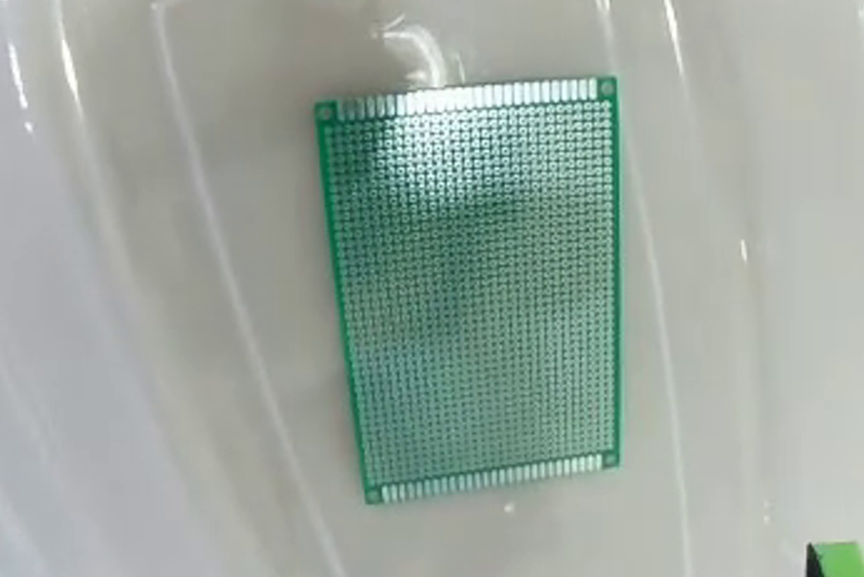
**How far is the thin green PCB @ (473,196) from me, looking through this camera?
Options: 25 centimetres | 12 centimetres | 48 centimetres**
25 centimetres

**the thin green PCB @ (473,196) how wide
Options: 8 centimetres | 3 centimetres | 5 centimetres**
8 centimetres

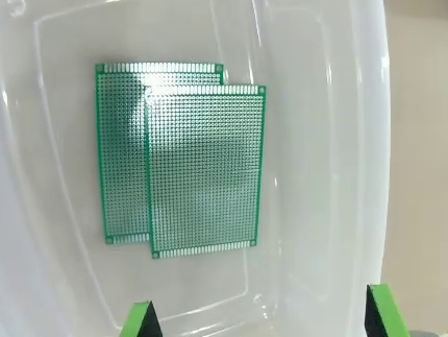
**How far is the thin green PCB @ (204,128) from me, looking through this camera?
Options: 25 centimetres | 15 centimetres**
25 centimetres

